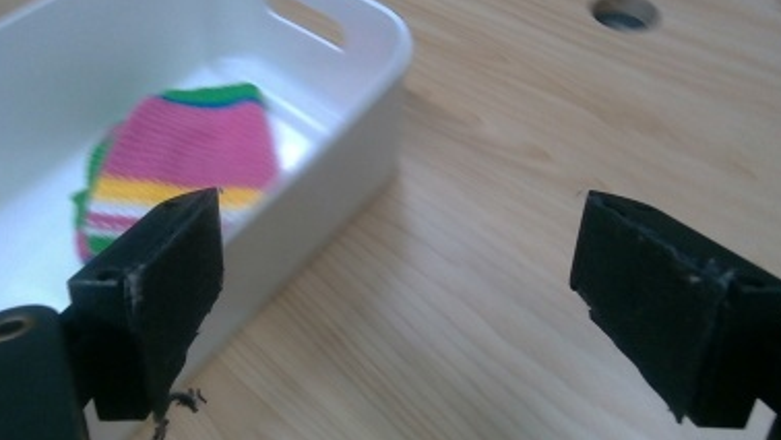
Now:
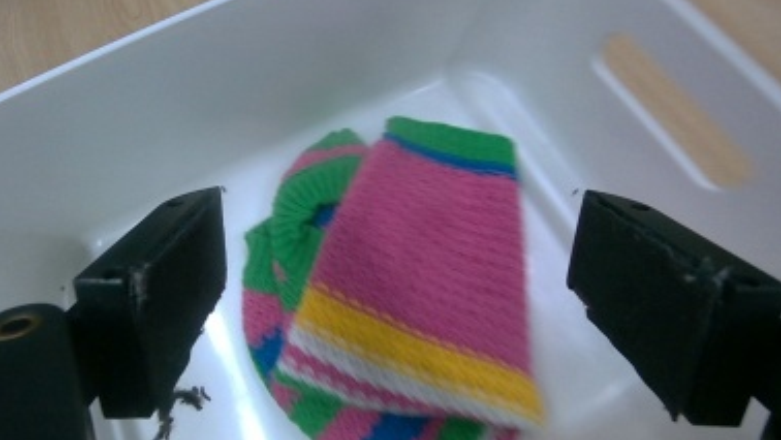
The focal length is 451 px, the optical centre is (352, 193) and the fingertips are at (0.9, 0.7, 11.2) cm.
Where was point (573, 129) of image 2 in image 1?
[290, 64]
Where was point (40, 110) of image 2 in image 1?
out of view
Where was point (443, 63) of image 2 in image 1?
[200, 58]
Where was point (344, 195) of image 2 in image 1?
[119, 137]
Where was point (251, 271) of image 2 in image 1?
[74, 223]
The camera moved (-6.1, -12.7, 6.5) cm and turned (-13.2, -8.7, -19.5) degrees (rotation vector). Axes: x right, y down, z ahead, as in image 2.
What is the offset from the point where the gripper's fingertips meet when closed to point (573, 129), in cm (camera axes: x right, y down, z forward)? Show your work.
Match in image 1: (290, 64)
Lens distortion: small
Without the rotation = (290, 64) rotated by (13.2, 8.7, 19.5) degrees = (425, -60)
Disparity in y = -60 - 129 = -189 px
Pixels from centre = -60 - 193 = -253 px
Depth = (focal length * move down - pixels from centre * move ahead) / disparity = (451 * (-12.7) - (-253) * 6.5) / (-189) = (-5727.7 - (-1644.5)) / (-189) = -4083.2 / (-189) = 21.6 cm
Right of the camera = (x - centre x) * depth / focal length = (573 - 352) * 21.6 / 451 = 10.6 cm
Down from the camera = (y - centre y) * depth / focal length = (129 - 193) * 21.6 / 451 = -3.1 cm
Offset = (right, down, depth) - fingertips = (10.6, -3.1, 21.6) - (0.9, 0.7, 11.2) = (9.7, -3.8, 10.4) cm
Would the fingertips close on that exact spot? no
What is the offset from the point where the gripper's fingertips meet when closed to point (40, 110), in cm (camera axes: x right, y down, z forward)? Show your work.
Match in image 1: out of view, so can't triangulate
Estimated depth: about 16.2 cm
Right of the camera = (x - centre x) * depth / focal length = (40 - 352) * 16.2 / 451 = -11.2 cm
Down from the camera = (y - centre y) * depth / focal length = (110 - 193) * 16.2 / 451 = -3.0 cm
Offset = (right, down, depth) - fingertips = (-11.2, -3.0, 16.2) - (0.9, 0.7, 11.2) = (-12.1, -3.7, 5.0) cm
Would the fingertips close on that exact spot? no
